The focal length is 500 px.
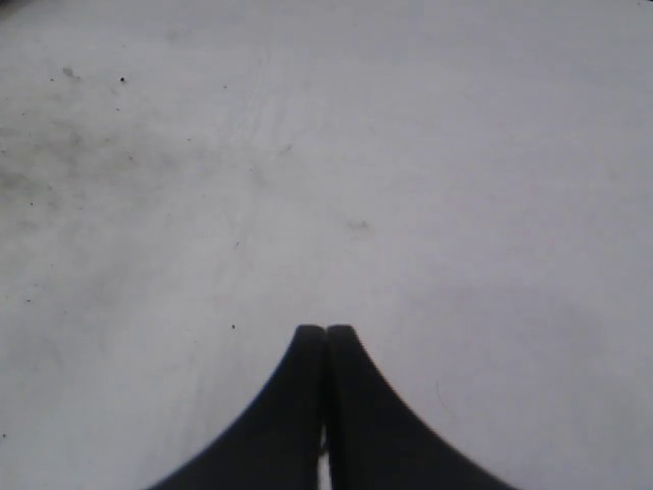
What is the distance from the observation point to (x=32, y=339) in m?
0.220

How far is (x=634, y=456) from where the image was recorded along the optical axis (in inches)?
8.13

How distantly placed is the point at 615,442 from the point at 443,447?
18.5cm

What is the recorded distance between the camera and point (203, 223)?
27.2cm

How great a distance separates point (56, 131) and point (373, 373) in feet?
0.961

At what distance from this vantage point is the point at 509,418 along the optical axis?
0.214 m

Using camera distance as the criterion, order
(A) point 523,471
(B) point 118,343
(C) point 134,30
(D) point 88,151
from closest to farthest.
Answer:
(A) point 523,471
(B) point 118,343
(D) point 88,151
(C) point 134,30

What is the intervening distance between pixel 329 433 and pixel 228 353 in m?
0.129

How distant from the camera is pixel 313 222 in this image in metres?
0.279

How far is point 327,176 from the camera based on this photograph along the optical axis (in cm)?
30.4

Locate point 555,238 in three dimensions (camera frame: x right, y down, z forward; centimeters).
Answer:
(12.9, 0.9, 28.5)

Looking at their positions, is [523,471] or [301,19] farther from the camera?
[301,19]

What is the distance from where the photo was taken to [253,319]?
0.235 m

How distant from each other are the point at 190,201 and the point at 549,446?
0.696 ft

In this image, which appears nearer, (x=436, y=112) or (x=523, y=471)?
(x=523, y=471)

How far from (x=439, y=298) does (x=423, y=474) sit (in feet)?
0.636

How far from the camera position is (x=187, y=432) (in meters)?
0.200

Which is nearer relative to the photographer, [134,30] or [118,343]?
[118,343]

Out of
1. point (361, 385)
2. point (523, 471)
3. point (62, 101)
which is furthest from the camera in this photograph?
point (62, 101)

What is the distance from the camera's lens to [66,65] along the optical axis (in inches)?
14.04

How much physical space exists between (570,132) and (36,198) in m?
0.344

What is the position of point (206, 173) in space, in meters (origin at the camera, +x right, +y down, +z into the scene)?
(-0.073, -0.030, 0.298)

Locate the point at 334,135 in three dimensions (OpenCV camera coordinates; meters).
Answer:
(0.003, -0.059, 0.331)
